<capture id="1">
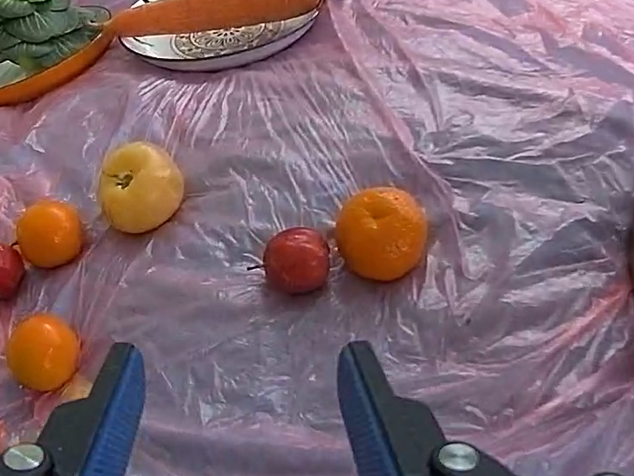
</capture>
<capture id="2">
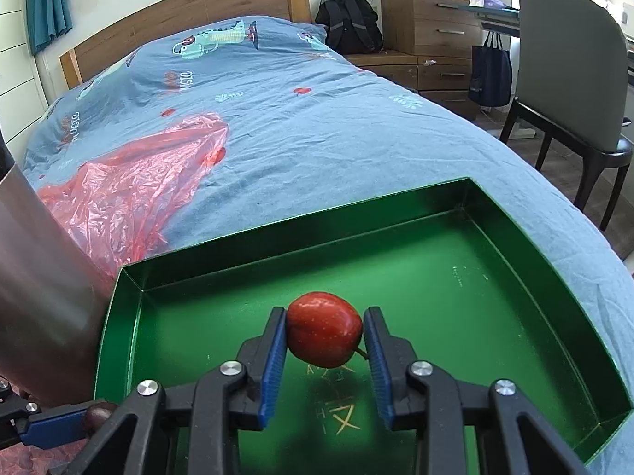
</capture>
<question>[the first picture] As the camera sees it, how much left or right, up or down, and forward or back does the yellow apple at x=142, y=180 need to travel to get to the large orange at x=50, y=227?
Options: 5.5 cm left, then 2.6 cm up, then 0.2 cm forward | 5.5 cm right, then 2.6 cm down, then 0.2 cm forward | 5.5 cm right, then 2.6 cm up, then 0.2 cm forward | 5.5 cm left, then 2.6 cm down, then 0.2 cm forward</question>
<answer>5.5 cm left, then 2.6 cm down, then 0.2 cm forward</answer>
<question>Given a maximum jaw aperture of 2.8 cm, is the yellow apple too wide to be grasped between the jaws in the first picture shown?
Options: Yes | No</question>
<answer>Yes</answer>
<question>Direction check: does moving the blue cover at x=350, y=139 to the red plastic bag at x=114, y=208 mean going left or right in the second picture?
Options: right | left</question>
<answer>left</answer>
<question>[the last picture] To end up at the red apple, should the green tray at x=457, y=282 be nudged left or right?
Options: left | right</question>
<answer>left</answer>
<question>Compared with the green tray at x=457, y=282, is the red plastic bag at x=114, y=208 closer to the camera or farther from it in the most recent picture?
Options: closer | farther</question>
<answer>farther</answer>
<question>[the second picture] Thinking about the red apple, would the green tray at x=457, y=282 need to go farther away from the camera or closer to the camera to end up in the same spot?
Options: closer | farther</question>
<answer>closer</answer>
